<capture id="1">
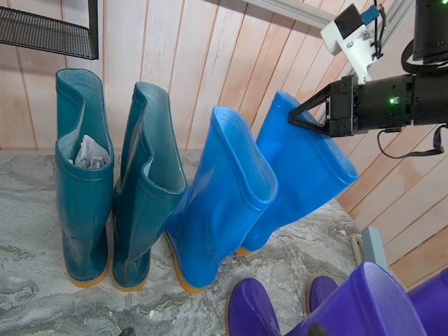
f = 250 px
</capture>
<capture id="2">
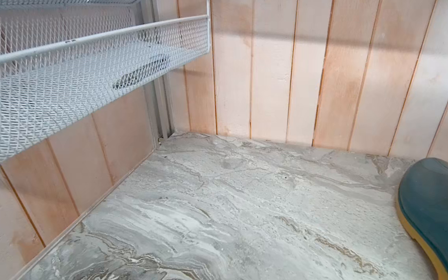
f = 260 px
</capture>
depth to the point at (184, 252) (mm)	258
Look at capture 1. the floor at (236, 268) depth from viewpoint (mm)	497
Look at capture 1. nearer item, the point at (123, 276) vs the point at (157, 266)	point at (123, 276)
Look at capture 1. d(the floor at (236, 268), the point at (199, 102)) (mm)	397
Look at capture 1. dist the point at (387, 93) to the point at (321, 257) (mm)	412
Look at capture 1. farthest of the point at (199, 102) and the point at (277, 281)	point at (199, 102)
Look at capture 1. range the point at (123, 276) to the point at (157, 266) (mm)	94
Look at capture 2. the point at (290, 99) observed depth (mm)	450
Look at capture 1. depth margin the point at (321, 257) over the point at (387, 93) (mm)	292
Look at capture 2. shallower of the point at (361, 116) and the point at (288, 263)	point at (288, 263)
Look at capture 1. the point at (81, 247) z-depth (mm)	302
